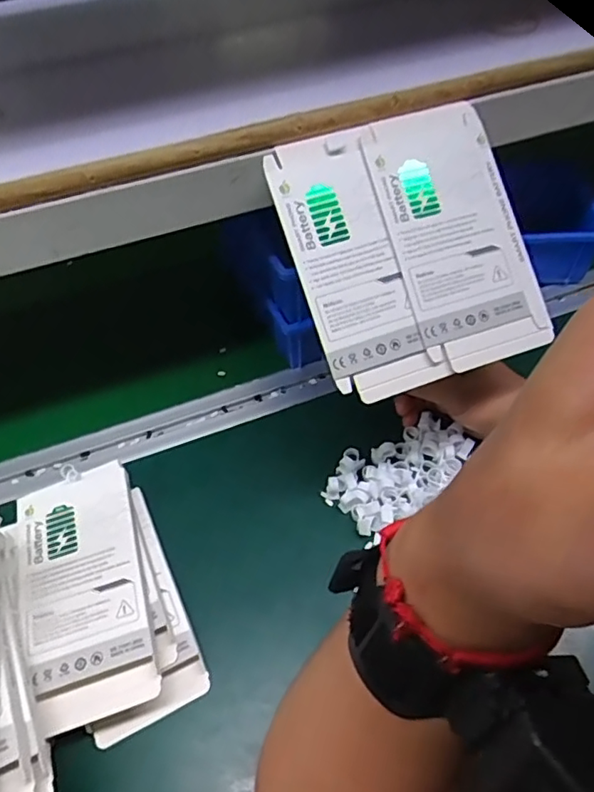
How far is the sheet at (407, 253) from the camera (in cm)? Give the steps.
Edge pixels: (363, 125), (449, 377)
Real span ≈ 17.0 cm
Span in pixels = sqrt((449 - 363)^2 + (377 - 125)^2) = 266 px
Focal length ≈ 560 px
Depth = focal length * real span / span in pixels = 560 * 17.0 / 266 = 35.8 cm
